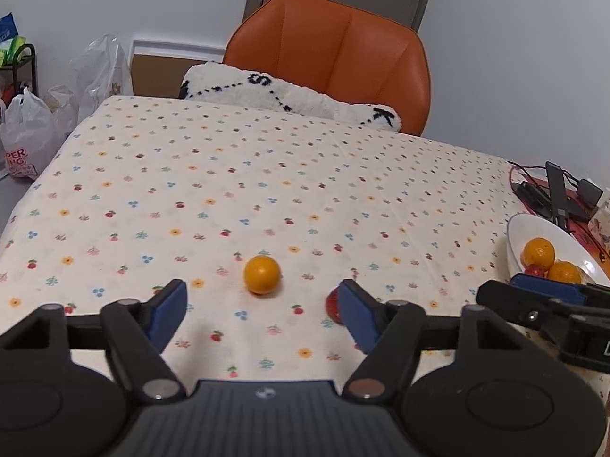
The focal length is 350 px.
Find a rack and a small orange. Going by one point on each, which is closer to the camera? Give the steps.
Rack: pixel (20, 60), depth: about 122.1 cm
Small orange: pixel (262, 273), depth: about 21.3 cm
Depths: 21.3 < 122.1
Closer to the camera: small orange
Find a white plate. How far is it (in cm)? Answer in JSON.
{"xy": [523, 226], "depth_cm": 31.3}
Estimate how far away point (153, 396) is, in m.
0.06
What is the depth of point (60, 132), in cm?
125.5
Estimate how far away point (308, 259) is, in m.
0.26
